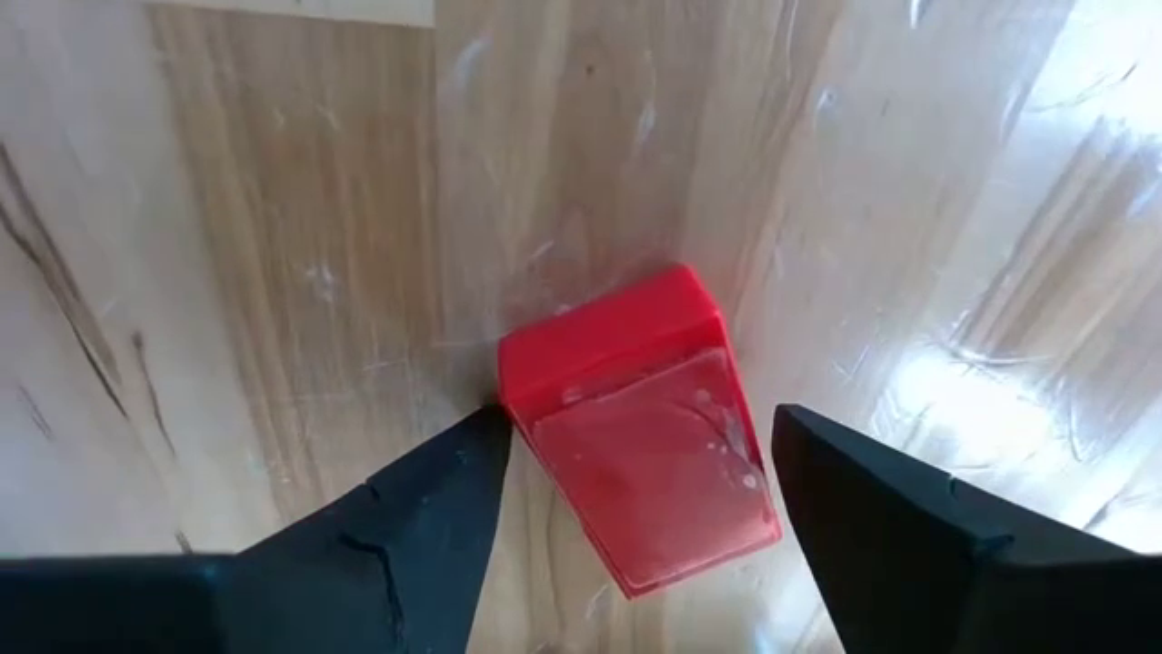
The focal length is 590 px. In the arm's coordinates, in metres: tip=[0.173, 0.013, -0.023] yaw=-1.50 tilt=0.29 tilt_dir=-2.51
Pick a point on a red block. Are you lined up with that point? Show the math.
Red block: at (623, 398)
Spot straight below the gripper: (649, 428)
Error right in the image ~ -0.009 m
Error up in the image ~ 0.020 m
Image right, in the arm's axes = (cos(yaw), sin(yaw)) = (cos(-1.50), sin(-1.50)) = (0.071, -0.997)
Image up, in the arm's axes = (-sin(yaw), cos(yaw)) = (0.997, 0.071)
Move = error right * image right + error up * image up = -0.009 * (0.071, -0.997) + 0.020 * (0.997, 0.071) = (0.019, 0.010) m
New position = tip + move = (0.173, 0.013) + (0.019, 0.010) = (0.192, 0.023) m
Length of the move = sqrt(0.019**2 + 0.010**2) = 0.021 m
Lined up (within 0.02 m)? 0.021 >= 0.02, so no
